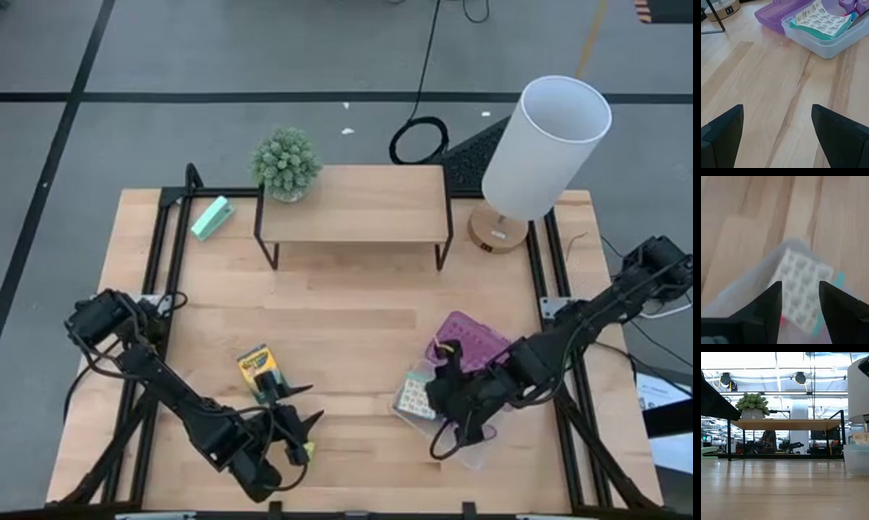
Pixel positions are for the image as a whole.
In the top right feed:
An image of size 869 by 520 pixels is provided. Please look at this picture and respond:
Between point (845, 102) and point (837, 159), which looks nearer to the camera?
point (837, 159)

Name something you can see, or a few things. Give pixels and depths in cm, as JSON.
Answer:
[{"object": "greenish patterned card pack", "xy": [822, 21], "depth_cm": 26.7}]

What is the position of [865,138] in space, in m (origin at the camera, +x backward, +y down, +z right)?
(-0.064, 0.022, 0.032)

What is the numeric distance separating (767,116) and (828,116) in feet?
0.414

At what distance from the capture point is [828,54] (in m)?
0.249

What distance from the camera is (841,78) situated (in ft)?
0.732

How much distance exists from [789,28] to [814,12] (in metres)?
0.052

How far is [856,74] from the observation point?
0.728ft

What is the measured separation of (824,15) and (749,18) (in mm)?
272

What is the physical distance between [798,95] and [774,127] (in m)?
0.057

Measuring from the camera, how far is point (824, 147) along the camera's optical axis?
9.3 centimetres

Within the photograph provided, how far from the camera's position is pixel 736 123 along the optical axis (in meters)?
0.085

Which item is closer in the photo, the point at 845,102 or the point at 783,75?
the point at 845,102

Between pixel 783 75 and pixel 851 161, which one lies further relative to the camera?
pixel 783 75

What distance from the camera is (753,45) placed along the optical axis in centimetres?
34.4

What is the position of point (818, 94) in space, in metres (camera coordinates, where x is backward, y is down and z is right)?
(-0.211, 0.014, 0.044)

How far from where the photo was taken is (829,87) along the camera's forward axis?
0.707 ft

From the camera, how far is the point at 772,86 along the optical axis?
0.784 feet
